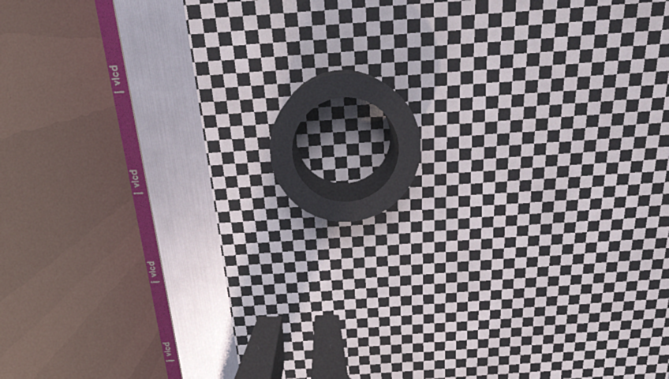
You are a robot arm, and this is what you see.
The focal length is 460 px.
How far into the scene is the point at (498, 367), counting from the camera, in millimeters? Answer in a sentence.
The point at (498, 367) sits 441 mm from the camera.
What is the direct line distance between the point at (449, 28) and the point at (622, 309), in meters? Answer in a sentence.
The point at (622, 309) lies at a distance from the point at (449, 28) of about 0.302 m.
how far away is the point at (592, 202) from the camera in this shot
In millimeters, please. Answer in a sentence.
In this image, the depth of the point at (592, 202) is roughly 392 mm.
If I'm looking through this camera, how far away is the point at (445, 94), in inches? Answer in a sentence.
Looking through the camera, the point at (445, 94) is about 14.3 in away.
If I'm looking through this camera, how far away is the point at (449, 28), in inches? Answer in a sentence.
The camera is separated from the point at (449, 28) by 13.7 in.
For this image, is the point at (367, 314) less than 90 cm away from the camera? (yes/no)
yes
